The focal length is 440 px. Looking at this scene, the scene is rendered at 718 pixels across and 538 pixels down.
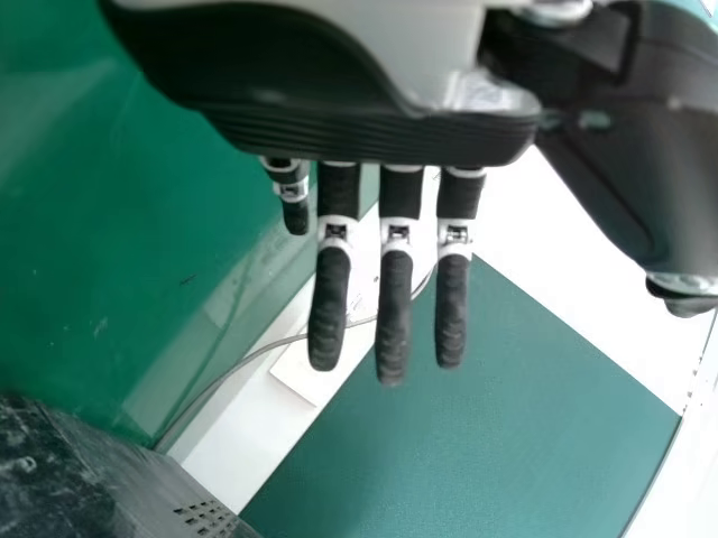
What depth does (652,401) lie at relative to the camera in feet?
1.56

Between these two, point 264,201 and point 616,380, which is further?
point 616,380

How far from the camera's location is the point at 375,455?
1.392 feet

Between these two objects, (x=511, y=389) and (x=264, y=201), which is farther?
(x=511, y=389)

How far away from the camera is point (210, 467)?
39.2cm

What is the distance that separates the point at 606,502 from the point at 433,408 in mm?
254

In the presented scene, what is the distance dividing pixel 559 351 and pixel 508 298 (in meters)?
0.09

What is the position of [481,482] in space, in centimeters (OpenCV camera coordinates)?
(12.1, 24.1, 42.5)

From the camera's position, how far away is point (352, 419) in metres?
0.43

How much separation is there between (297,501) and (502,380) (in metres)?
0.25

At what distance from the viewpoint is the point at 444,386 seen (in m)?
0.45

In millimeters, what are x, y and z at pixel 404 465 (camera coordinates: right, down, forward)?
(37, 215, 424)

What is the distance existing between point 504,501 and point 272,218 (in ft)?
1.24

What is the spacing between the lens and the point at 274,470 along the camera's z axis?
407 mm

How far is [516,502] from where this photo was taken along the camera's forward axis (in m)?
0.42

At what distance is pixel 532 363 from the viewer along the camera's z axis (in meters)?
0.47

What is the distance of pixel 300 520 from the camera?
39.5 cm

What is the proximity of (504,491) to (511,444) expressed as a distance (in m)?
0.05

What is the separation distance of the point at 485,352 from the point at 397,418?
12.0 cm

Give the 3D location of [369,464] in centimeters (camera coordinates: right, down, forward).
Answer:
(0.2, 21.2, 42.1)

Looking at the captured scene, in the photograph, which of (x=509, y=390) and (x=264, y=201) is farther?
(x=509, y=390)
